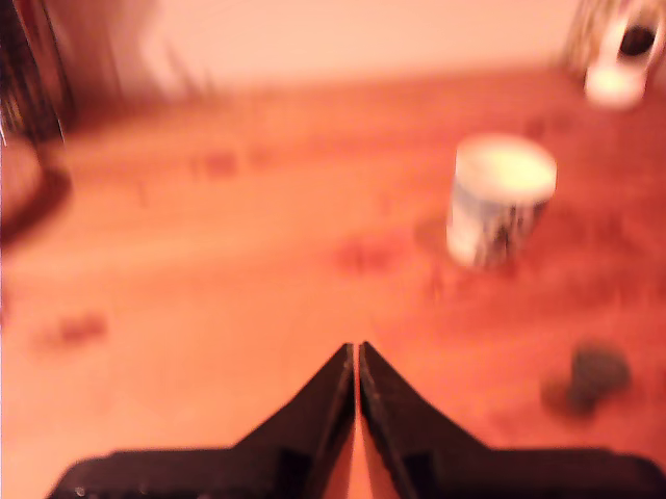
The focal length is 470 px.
1. Now find how far the point at (580, 171) is from the point at (642, 386). (in cm) No need to be exact.
31cm.
2. Depth comparison between the point at (642, 386) and the point at (644, 194): which is farther?
The point at (644, 194).
3. please estimate depth for the point at (3, 410)
(in cm) No need to be exact.
31cm.
4. From where the camera stands, is the point at (597, 413) or the point at (580, 171) closer?
The point at (597, 413).
5. So how far away from us is the point at (78, 378) in this picture? (in cm) No need to be exact.
33cm.
